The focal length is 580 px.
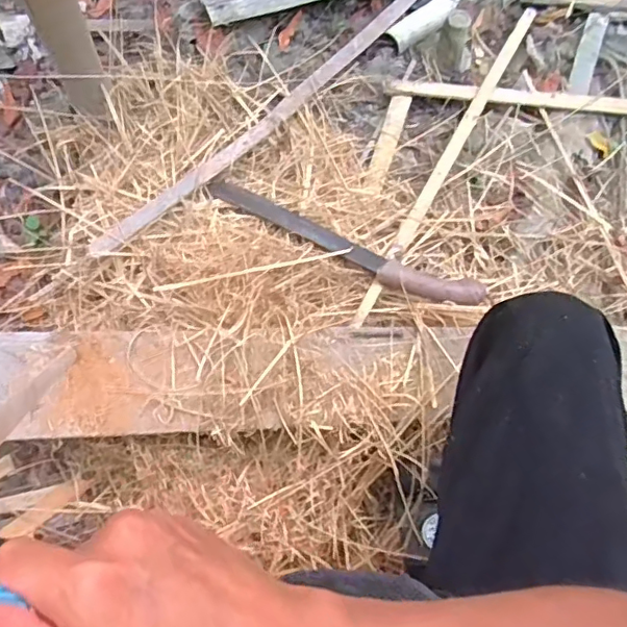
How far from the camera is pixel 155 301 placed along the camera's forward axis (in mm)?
731

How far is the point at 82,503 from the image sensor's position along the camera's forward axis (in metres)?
0.73

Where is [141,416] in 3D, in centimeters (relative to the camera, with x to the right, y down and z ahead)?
(-18.3, 10.8, 61.9)

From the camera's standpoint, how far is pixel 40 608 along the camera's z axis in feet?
0.67

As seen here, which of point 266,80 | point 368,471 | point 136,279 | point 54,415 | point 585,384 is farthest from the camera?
point 266,80

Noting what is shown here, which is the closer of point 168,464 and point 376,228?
point 168,464

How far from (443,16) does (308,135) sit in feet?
1.10

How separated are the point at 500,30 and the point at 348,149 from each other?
0.39m

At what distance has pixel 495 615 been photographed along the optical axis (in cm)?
27.9

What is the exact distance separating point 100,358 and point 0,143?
0.45 metres

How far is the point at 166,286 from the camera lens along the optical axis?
72.7 centimetres

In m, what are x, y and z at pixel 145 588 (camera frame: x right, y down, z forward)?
(-0.059, 0.096, 0.207)

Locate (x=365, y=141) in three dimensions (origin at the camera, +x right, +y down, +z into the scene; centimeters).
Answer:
(8.1, -27.1, 90.7)

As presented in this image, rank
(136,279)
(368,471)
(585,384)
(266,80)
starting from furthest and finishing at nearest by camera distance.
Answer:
(266,80) → (136,279) → (368,471) → (585,384)

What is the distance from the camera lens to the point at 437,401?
0.67 meters

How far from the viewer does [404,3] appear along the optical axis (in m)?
1.01

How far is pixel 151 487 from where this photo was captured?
667 millimetres

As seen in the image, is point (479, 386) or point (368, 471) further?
point (368, 471)

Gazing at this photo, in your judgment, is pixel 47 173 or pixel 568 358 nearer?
pixel 568 358

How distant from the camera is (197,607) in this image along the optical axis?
21.3 centimetres

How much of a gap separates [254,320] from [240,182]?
0.28 metres

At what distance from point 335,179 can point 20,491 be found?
0.60 metres

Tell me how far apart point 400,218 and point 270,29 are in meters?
0.42
